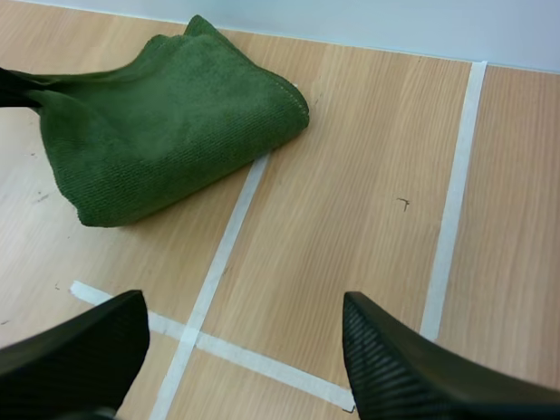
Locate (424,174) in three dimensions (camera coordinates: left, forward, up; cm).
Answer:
(-11.9, 28.6, 2.9)

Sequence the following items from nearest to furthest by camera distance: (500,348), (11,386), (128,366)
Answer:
(11,386) < (128,366) < (500,348)

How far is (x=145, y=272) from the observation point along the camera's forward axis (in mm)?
293

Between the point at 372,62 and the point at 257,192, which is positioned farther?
the point at 372,62

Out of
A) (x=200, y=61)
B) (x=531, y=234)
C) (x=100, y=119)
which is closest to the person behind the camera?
(x=531, y=234)

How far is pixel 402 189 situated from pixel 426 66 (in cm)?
12.9

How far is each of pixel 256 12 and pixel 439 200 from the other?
25.5 centimetres

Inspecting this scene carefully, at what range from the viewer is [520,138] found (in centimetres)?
28.2

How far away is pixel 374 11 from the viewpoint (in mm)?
306

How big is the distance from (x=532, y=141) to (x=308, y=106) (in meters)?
0.190

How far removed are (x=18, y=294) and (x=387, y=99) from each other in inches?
14.52

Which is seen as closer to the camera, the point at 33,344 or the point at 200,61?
the point at 33,344

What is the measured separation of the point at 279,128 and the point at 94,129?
0.145 m

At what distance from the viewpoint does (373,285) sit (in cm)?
26.0

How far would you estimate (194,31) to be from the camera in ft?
1.163

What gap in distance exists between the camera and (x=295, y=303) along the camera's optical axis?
265mm

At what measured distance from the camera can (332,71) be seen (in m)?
0.339

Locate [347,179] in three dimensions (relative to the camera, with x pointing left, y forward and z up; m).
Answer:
(-0.057, 0.295, 0.026)

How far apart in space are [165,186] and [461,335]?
24.4 cm

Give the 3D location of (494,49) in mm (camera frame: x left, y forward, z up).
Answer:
(-187, 300, 140)

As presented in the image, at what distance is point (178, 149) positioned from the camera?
0.910ft

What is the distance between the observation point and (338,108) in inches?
12.71
